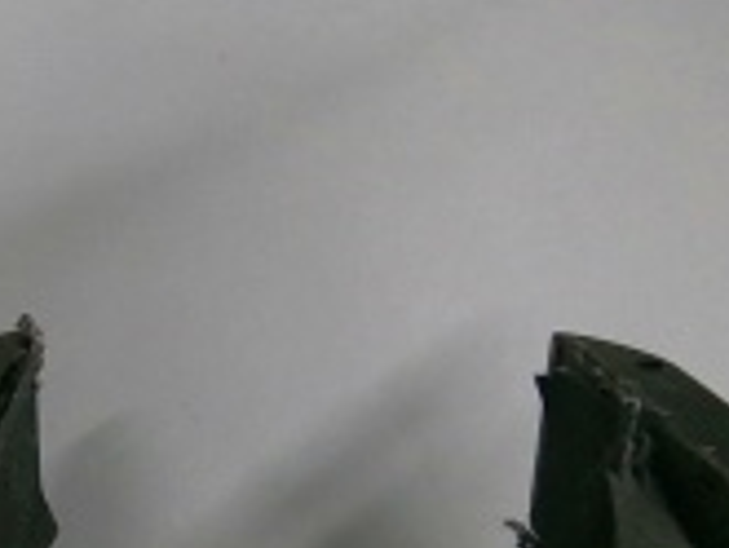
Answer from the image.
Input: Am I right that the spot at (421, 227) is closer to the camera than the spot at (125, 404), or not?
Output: No
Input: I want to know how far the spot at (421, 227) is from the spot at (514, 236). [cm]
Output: 1.5 cm
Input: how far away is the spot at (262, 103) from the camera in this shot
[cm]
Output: 14.8 cm
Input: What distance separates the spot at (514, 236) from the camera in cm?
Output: 15.3 cm
